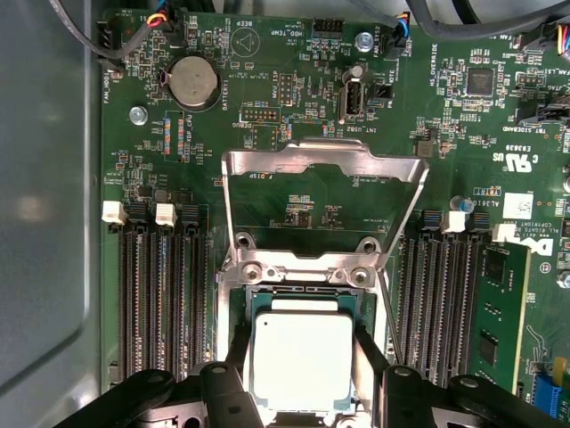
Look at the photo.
Say the depth of the point at x=522, y=108.
=> Roughly 15.5cm
How far apart, point to point, are the point at x=218, y=401 and the point at x=381, y=147?
=> Roughly 11.9cm
So how far away from us is the point at x=310, y=38 in this picture?
=> Roughly 15.1cm
Find the real distance, not the image one, between the point at x=310, y=38 and the point at x=14, y=148.
=> Roughly 11.8cm
Range to the point at x=218, y=401?
=> Roughly 8.6cm
How far away from the viewer does the point at x=381, y=147 sit?
=> Roughly 15.6cm
Is the point at x=271, y=90 further back in the scene than the point at x=14, y=148? (yes/no)
=> Yes
Tell me how far into the scene the point at x=165, y=72 sits, measured from the camera.
=> Roughly 14.7cm
